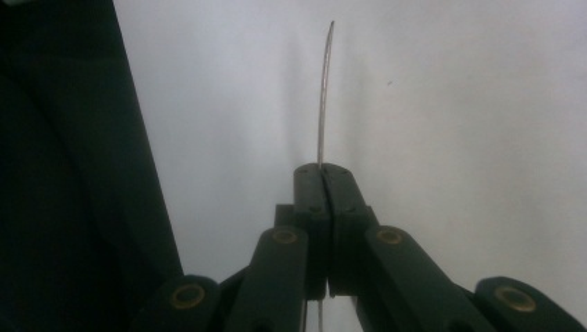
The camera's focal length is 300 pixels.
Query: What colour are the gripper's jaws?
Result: The jaws are black.
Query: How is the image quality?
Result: Dim, soft and slightly grainy.
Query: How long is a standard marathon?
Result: About 42.2 km
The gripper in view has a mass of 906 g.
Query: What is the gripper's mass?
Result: 906 g
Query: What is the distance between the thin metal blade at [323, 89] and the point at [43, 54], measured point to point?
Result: I get 18.9 cm.
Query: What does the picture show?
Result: A gripper is holding a thin, slightly curved metallic strip above a pale surface, with a dark area on the left.
